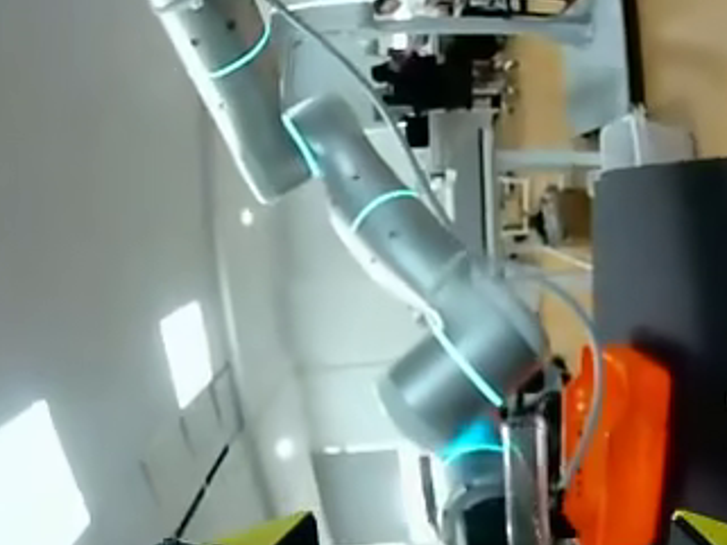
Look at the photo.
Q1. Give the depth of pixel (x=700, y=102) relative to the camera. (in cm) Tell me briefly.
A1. The distance between the lens and pixel (x=700, y=102) is 133.4cm.

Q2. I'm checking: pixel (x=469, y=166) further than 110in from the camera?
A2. no

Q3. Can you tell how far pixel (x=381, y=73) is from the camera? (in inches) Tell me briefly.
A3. In camera coordinates, pixel (x=381, y=73) has a depth of 168.9in.

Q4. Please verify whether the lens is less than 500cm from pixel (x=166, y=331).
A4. yes

